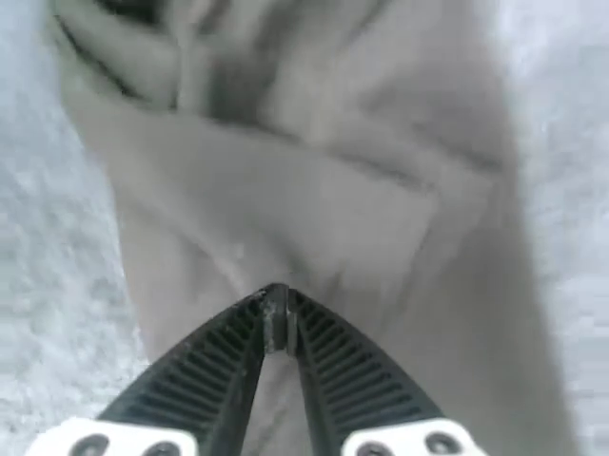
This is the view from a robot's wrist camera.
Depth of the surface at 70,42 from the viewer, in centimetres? about 10.9 centimetres
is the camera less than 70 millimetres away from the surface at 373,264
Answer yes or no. no
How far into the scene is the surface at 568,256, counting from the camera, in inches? about 5.5 inches
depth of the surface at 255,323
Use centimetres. about 11.4 centimetres
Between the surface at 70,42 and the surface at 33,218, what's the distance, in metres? about 0.052 metres
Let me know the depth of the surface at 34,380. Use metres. about 0.148 metres
